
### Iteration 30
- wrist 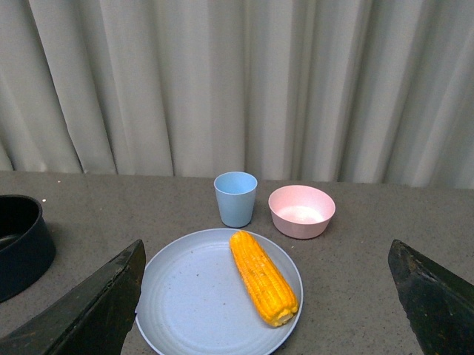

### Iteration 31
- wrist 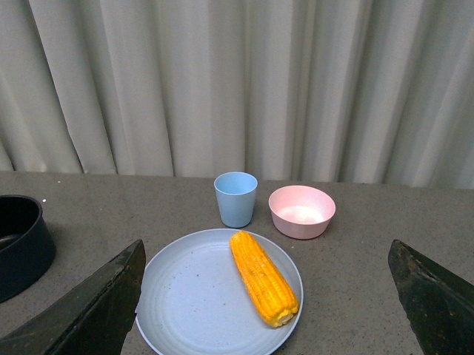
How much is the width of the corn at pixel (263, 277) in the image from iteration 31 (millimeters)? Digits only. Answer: 49
